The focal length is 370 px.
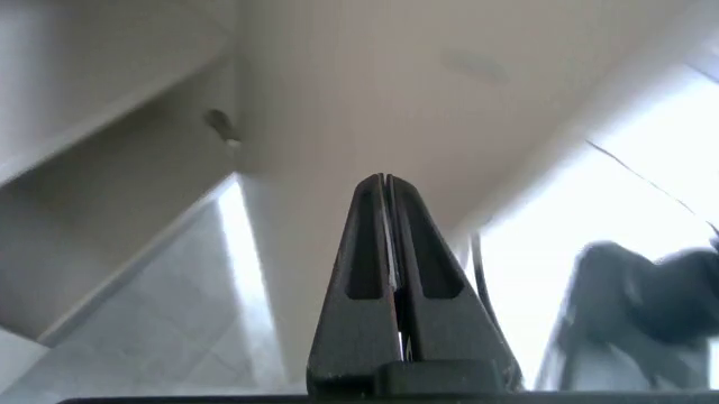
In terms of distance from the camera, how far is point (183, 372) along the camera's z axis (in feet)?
1.955

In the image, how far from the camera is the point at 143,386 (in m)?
0.567

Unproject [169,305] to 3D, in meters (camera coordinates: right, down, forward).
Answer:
(-0.325, 0.171, 0.627)

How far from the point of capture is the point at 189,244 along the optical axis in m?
0.687

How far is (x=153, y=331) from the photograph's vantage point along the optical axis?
601 millimetres

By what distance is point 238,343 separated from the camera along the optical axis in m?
0.650

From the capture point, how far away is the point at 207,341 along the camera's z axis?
62.8 cm

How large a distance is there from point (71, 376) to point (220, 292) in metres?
0.239

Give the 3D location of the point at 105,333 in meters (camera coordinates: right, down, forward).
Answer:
(-0.401, 0.202, 0.574)

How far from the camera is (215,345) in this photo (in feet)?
2.077

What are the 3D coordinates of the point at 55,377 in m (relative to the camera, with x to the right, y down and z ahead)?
(-0.442, 0.251, 0.530)

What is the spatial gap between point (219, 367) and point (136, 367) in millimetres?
126

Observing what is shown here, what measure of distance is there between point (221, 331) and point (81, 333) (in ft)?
0.682

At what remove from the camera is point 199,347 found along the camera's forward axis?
2.033 feet

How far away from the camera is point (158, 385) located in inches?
22.64
